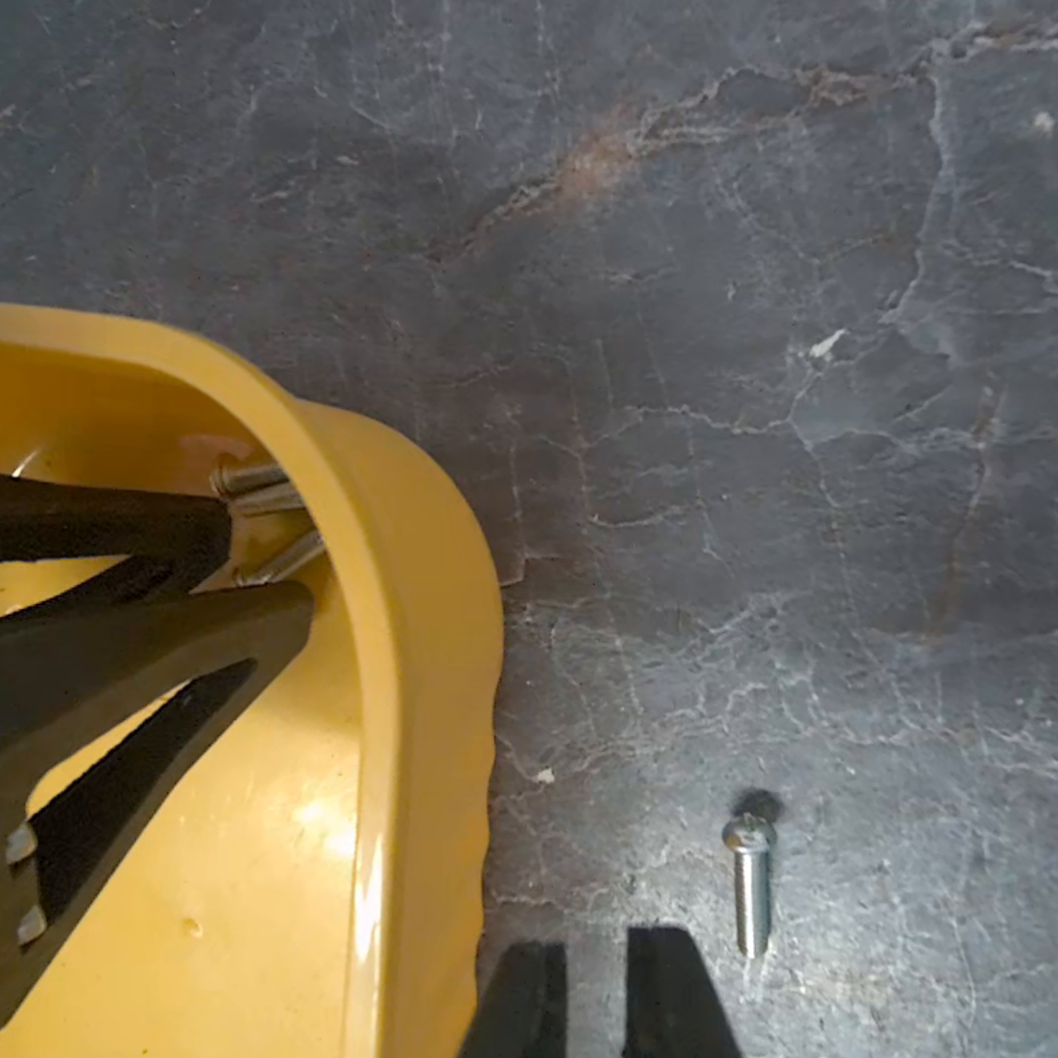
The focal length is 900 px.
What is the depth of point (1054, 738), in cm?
15.4
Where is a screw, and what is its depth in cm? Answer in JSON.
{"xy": [754, 834], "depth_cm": 16.3}
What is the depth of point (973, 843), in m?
0.158
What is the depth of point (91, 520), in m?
0.162
